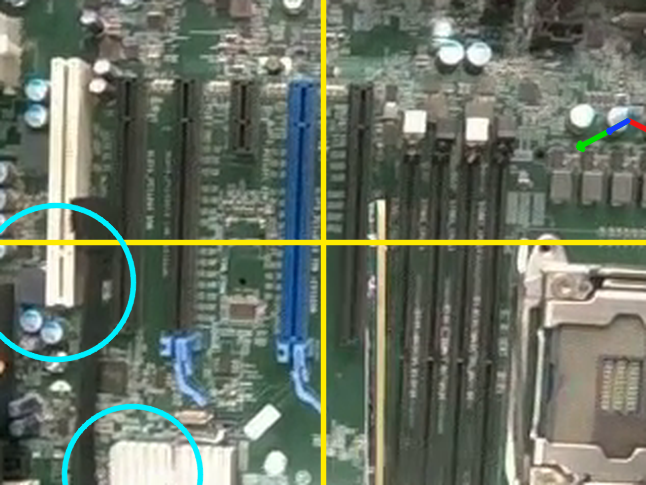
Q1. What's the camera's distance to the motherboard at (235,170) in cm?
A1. 28.9

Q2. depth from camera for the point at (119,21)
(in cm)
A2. 29.1

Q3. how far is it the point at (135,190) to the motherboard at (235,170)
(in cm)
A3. 3.6

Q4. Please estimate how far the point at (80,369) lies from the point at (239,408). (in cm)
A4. 5.8

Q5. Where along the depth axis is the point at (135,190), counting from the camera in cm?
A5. 28.7

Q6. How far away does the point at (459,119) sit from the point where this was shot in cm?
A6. 28.2

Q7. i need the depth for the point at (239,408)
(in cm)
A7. 29.0

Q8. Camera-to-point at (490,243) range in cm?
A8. 28.1

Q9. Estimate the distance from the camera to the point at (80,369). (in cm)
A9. 28.5

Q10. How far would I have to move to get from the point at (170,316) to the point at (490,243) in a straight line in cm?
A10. 11.7

